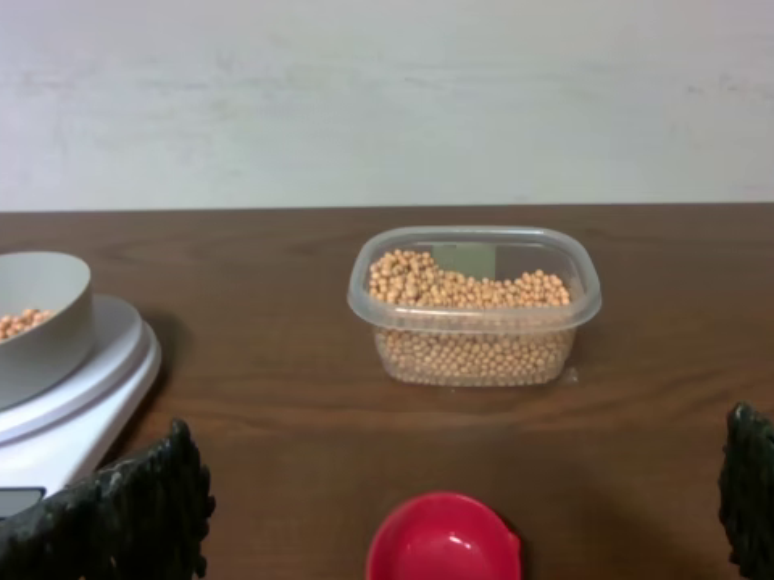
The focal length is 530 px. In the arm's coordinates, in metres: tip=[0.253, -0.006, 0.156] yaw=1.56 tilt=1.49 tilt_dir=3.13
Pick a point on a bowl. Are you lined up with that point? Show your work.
Bowl: at (2, 284)
Spot straight below the gripper: below the picture
Offset right in the picture ≈ -0.293 m
Offset up in the picture ≈ 0.226 m
Picture right, in the arm's axes = (cos(yaw), sin(yaw)) = (cos(1.56), sin(1.56)) = (0.011, 1.000)
Picture up, in the arm's axes = (-sin(yaw), cos(yaw)) = (-1.000, 0.011)
Move = offset right × picture right + offset up × picture up = -0.293 × (0.011, 1.000) + 0.226 × (-1.000, 0.011) = (-0.229, -0.291) m
Goal = tip + move = (0.253, -0.006) + (-0.229, -0.291) = (0.024, -0.297) m
Distance to move = √((-0.229)² + (-0.291)²) = 0.370 m
Lined up (within 0.02 m)? 0.370 ≥ 0.02, so no
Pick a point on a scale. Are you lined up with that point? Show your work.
Scale: at (16, 451)
Spot straight below the gripper: below the picture
Offset right in the picture ≈ -0.236 m
Offset up in the picture ≈ 0.132 m
Picture right, in the arm's axes = (cos(yaw), sin(yaw)) = (cos(1.56), sin(1.56)) = (0.011, 1.000)
Picture up, in the arm's axes = (-sin(yaw), cos(yaw)) = (-1.000, 0.011)
Move = offset right × picture right + offset up × picture up = -0.236 × (0.011, 1.000) + 0.132 × (-1.000, 0.011) = (-0.135, -0.235) m
Goal = tip + move = (0.253, -0.006) + (-0.135, -0.235) = (0.118, -0.241) m
Distance to move = √((-0.135)² + (-0.235)²) = 0.271 m
Lined up (within 0.02 m)? 0.271 ≥ 0.02, so no
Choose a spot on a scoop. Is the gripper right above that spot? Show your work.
Scoop: at (444, 538)
Spot straight below the gripper: below the picture
Offset right in the picture ≈ -0.005 m
Offset up in the picture ≈ 0.084 m
Picture right, in the arm's axes = (cos(yaw), sin(yaw)) = (cos(1.56), sin(1.56)) = (0.011, 1.000)
Picture up, in the arm's axes = (-sin(yaw), cos(yaw)) = (-1.000, 0.011)
Move = offset right × picture right + offset up × picture up = -0.005 × (0.011, 1.000) + 0.084 × (-1.000, 0.011) = (-0.084, -0.004) m
Goal = tip + move = (0.253, -0.006) + (-0.084, -0.004) = (0.169, -0.010) m
Distance to move = √((-0.084)² + (-0.004)²) = 0.084 m
Lined up (within 0.02 m)? 0.084 ≥ 0.02, so no
